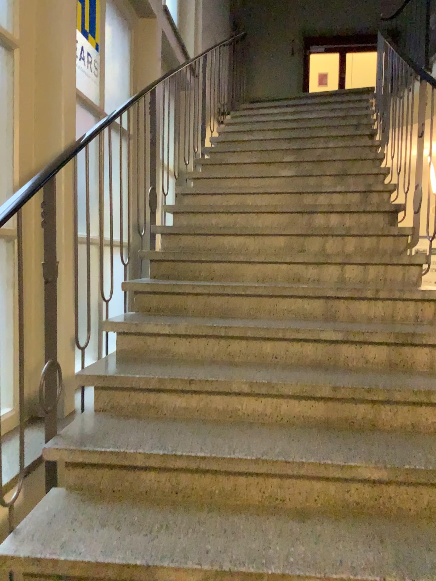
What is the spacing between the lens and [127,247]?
8.46 ft

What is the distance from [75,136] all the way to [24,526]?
171 cm

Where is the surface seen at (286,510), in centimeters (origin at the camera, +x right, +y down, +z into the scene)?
(22, 71, 151)

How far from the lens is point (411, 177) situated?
3.09 meters

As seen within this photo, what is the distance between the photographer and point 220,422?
6.05ft

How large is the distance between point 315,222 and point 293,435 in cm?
175

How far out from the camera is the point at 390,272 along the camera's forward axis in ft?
8.34

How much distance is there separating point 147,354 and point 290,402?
0.67 metres

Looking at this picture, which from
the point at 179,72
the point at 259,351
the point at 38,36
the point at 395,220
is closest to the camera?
the point at 259,351

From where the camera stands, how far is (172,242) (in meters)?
2.92

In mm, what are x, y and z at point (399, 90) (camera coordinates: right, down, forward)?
(1247, -1321, 3293)

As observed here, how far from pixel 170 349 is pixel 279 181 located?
2.09 metres

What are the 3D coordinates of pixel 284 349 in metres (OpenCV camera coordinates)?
(0.29, 0.28, 2.07)

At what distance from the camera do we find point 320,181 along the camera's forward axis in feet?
12.2

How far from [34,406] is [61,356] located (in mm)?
584

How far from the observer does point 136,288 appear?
255 centimetres

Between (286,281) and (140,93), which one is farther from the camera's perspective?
(140,93)

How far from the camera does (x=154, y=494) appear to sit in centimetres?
156

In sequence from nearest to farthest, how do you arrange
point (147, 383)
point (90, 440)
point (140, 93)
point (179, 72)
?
point (90, 440), point (147, 383), point (140, 93), point (179, 72)

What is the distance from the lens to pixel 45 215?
65.6 inches

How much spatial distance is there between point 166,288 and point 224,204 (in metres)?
1.11

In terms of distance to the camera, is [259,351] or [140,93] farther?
[140,93]
